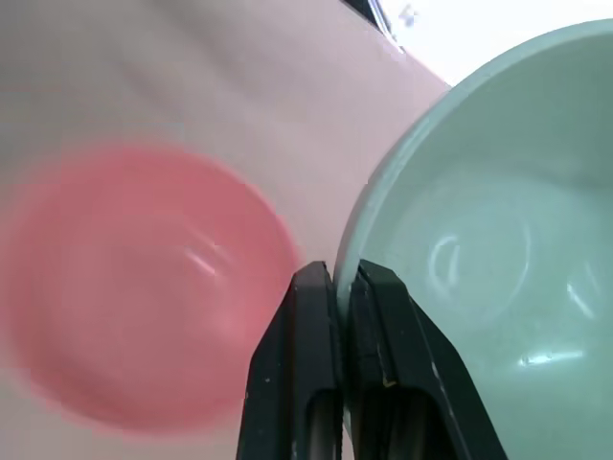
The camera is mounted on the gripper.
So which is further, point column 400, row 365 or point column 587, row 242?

Point column 587, row 242.

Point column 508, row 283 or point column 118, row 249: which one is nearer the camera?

Point column 508, row 283.

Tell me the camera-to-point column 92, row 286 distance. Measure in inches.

7.6 inches.

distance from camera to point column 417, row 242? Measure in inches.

4.7 inches.

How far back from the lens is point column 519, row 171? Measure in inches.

4.8 inches.

